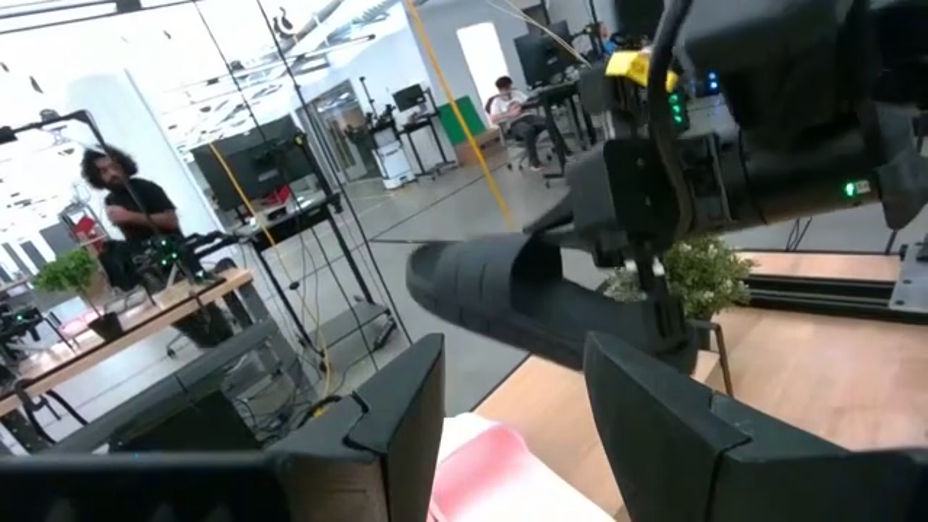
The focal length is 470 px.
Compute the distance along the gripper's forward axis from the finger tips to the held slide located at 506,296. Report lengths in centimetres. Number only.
20.8
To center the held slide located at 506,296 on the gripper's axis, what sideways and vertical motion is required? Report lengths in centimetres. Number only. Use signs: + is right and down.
(1.7, 7.9)
